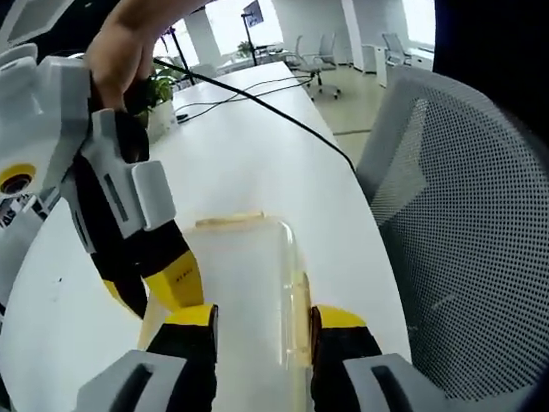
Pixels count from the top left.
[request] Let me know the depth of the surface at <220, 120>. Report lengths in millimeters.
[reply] 588 mm
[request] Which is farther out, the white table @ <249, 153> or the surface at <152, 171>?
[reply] the white table @ <249, 153>
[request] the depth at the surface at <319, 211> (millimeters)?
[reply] 258 mm
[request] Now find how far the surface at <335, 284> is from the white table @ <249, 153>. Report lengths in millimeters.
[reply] 292 mm
